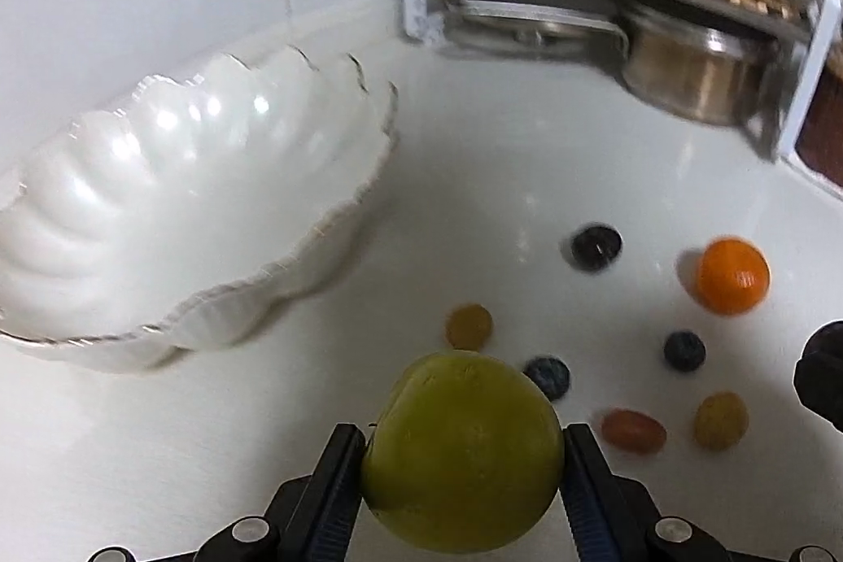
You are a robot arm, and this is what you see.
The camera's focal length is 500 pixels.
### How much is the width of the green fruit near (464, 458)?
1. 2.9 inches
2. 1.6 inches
2

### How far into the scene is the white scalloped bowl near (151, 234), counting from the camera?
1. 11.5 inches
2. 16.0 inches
1

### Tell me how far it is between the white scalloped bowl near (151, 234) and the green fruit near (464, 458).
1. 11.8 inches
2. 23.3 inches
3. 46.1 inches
1

